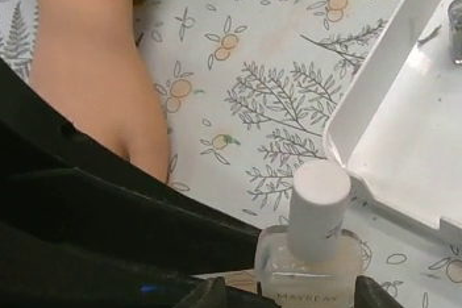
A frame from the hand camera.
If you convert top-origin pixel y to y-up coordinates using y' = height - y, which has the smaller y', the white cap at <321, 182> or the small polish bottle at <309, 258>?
The small polish bottle
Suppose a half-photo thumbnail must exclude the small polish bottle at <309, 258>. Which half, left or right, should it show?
Left
